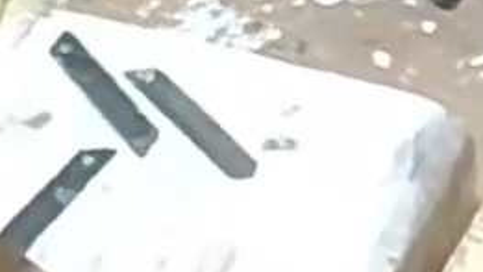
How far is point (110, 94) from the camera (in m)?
0.698
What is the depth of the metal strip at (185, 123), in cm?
68.5
